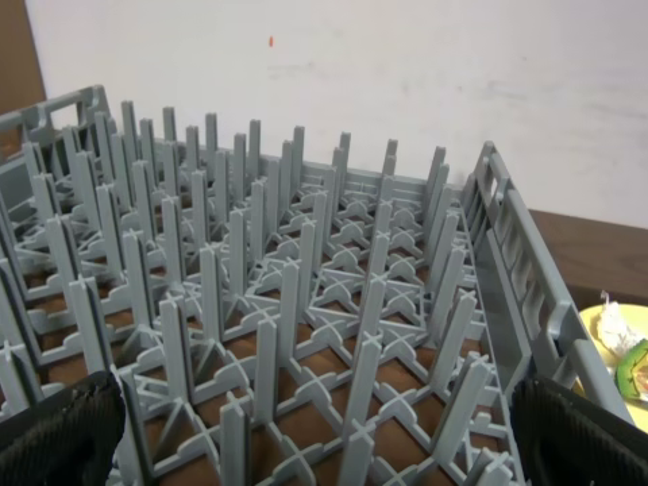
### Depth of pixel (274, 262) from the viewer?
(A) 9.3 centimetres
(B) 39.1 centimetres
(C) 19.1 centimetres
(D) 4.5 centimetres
B

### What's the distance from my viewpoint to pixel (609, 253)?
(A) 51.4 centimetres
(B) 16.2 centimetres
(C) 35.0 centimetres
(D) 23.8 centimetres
A

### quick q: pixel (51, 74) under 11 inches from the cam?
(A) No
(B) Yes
A

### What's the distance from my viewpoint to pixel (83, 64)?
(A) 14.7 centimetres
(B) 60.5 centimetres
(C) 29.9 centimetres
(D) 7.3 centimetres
B

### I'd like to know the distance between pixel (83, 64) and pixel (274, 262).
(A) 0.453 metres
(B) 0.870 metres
A

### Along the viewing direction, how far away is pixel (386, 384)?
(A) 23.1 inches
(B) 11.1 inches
B

